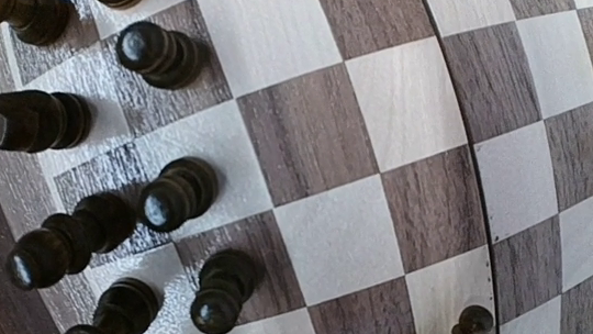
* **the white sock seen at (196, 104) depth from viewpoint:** not in frame
